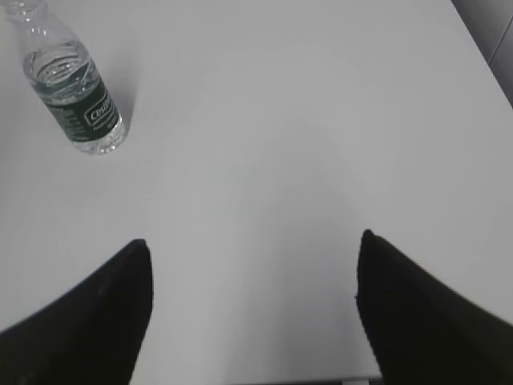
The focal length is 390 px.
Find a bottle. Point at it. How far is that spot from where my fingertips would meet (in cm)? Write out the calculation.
Where the fingertips would meet: pixel (254, 260), depth ≈ 12.1 cm
Bottle: pixel (73, 89), depth ≈ 36.3 cm
Ahead = object depth − fingertip depth = 36.3 − 12.1 = 24.2 cm
Right of the fingertips ≈ -16.8 cm
Down from the fingertips ≈ -10.6 cm
Straight-line distance = √(ahead² + right² + down²) = √(24.2² + (-16.8)² + (-10.6)²) = 31.3 cm
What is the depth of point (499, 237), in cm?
35.6
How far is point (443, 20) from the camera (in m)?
0.531
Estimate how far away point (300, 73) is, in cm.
49.3
